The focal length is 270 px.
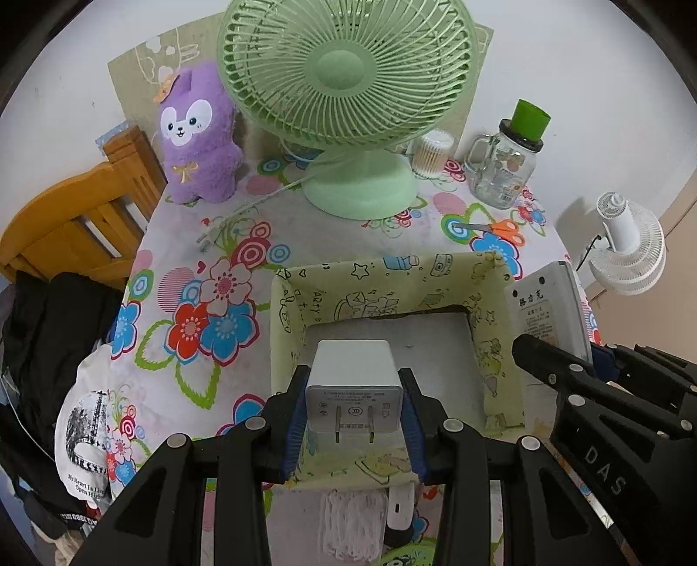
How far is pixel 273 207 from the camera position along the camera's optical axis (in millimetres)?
353

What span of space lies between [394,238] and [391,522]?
0.314 meters

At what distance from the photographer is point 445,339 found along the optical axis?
0.881 feet

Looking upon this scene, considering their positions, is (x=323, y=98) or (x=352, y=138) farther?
(x=352, y=138)

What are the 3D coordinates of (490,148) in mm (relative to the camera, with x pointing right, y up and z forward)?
(208, 232, 310)

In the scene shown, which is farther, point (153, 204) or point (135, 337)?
point (153, 204)

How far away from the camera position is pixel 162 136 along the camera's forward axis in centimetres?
25.6

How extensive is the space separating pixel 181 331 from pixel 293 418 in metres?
0.252

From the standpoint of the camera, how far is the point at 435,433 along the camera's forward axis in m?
0.075

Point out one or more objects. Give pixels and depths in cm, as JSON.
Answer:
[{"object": "purple plush rabbit", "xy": [196, 139], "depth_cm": 26.5}, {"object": "green desk fan", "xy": [349, 87], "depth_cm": 15.2}, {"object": "white plug-in charger", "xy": [353, 375], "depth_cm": 11.0}, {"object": "soft yellow-green fabric bin", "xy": [392, 279], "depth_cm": 20.9}]

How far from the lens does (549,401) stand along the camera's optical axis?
10.7 cm

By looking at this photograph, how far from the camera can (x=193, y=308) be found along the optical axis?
279 mm

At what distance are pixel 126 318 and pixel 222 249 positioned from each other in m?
0.169

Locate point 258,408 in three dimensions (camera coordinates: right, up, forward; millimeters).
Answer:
(-90, -102, 236)

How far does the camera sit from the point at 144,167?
308mm

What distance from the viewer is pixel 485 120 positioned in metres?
0.360

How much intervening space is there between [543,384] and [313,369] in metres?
0.119

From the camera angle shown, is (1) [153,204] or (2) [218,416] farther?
(1) [153,204]
